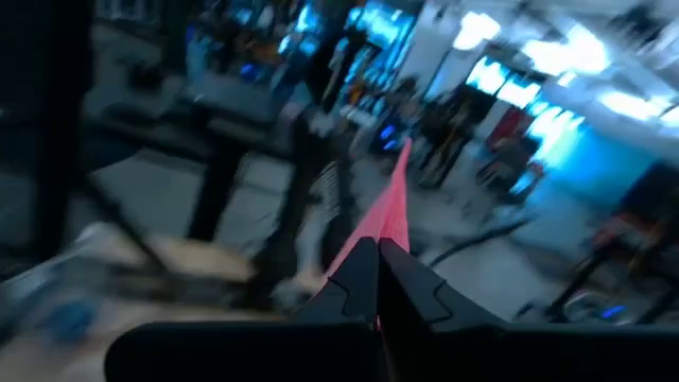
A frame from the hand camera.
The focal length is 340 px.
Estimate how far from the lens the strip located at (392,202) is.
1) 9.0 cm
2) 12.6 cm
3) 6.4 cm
2
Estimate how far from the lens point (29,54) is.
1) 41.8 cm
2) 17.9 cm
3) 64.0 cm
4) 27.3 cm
1
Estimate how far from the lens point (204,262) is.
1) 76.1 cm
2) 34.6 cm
1
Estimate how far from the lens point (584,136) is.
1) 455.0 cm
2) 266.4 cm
1
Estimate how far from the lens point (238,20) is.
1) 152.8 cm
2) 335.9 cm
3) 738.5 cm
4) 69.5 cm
2
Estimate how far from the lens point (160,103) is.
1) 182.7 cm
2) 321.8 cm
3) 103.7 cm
3
